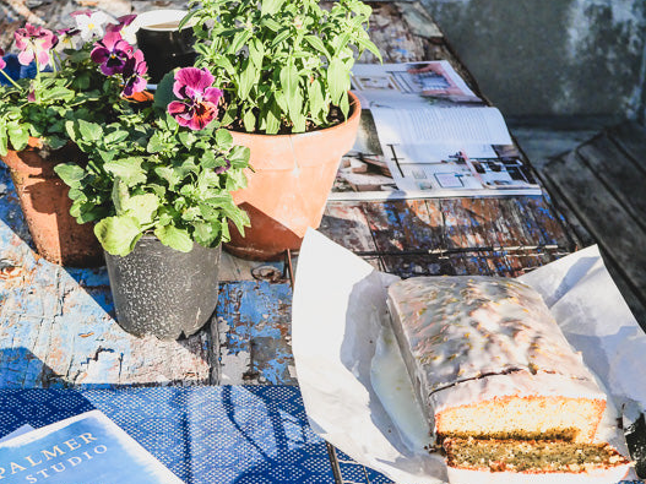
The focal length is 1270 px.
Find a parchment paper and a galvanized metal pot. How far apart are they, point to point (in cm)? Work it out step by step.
Parchment paper: pixel (380, 375), depth ≈ 110.2 cm
Galvanized metal pot: pixel (163, 288), depth ≈ 116.0 cm
Difference across the image ≈ 20.6 cm
Depth difference = 116.0 - 110.2 = 5.8 cm
Distance = √(difference across the image² + depth difference²) = √(20.6² + 5.8²) = 21.4 cm
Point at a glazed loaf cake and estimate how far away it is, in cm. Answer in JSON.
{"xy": [493, 362], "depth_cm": 102.6}
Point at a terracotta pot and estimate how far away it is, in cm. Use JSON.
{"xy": [288, 185], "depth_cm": 125.8}
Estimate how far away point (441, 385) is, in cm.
102.0
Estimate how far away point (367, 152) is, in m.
1.515
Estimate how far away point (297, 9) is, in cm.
121.9
